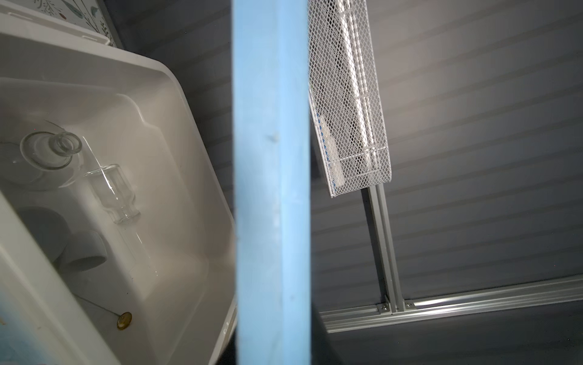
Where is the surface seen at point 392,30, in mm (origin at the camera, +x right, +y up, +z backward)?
(215, 265, -393)

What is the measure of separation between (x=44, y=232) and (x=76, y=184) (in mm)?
77

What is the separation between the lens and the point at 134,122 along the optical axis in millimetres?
310

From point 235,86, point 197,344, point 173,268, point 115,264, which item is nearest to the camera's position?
point 235,86

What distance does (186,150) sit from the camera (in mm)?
323

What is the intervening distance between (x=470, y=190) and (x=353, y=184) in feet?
1.03

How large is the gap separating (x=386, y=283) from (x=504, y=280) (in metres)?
0.29

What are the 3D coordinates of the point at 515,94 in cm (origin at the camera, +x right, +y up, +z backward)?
(45.7, 15.1, -39.8)

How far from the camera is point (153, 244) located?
0.37 metres

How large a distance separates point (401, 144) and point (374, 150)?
16.1 centimetres

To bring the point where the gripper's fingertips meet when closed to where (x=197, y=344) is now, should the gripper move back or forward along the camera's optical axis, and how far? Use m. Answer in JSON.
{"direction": "forward", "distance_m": 0.148}

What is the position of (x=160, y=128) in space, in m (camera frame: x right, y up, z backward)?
(-0.184, 0.070, -0.315)

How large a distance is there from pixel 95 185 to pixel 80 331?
24.7 centimetres

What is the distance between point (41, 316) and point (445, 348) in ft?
2.21

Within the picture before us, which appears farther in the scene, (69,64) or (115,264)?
(115,264)

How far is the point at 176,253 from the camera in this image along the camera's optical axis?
14.73 inches

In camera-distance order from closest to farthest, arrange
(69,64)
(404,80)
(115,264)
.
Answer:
(69,64) < (115,264) < (404,80)

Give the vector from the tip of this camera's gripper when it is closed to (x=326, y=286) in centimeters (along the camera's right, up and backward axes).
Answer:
(13.1, -23.5, -48.0)

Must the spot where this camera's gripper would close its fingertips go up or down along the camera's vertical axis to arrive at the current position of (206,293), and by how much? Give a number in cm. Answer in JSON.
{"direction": "down", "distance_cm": 11.7}

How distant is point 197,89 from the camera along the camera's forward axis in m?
0.47

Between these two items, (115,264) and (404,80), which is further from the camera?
(404,80)

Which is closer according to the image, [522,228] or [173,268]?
[173,268]

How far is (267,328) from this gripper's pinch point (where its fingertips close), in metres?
0.05

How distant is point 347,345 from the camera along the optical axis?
0.52m

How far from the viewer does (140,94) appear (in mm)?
290

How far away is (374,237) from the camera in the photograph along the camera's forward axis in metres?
0.52

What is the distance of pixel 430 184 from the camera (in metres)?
0.46
